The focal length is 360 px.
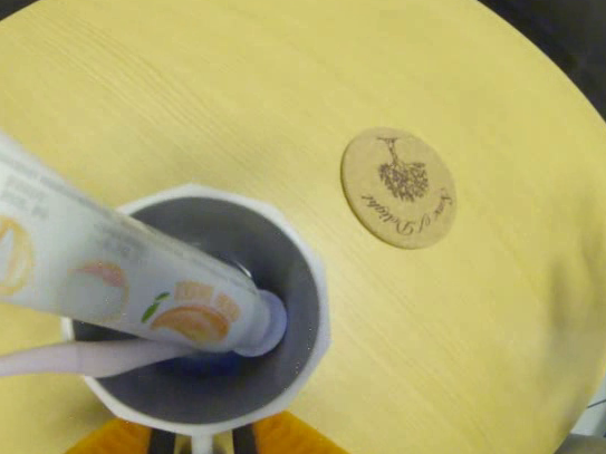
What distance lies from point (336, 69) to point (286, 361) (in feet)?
0.765

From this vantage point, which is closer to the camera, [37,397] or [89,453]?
[89,453]

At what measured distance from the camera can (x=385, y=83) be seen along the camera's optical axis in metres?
0.260

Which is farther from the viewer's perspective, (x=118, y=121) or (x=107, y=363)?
(x=118, y=121)

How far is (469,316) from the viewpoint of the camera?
0.749 feet

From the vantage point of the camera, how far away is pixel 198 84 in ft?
0.713

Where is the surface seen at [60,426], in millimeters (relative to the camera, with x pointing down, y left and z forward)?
(139, 135, 145)

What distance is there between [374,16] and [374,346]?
12.56 inches

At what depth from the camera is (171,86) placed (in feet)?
0.695

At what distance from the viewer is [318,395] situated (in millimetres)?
189

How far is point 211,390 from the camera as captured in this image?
0.120 meters

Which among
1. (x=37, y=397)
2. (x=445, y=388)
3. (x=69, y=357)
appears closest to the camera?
(x=69, y=357)

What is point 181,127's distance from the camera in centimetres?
20.6

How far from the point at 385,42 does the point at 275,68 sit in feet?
0.393

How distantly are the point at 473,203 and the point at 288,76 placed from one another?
170 mm

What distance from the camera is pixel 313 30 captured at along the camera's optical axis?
0.846 ft

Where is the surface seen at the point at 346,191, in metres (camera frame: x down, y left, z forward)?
(-0.025, -0.028, 0.221)

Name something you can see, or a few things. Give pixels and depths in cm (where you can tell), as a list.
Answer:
- desk (203, 64): 22.3 cm
- cup (306, 287)
- round cork coaster (398, 187): 23.3 cm
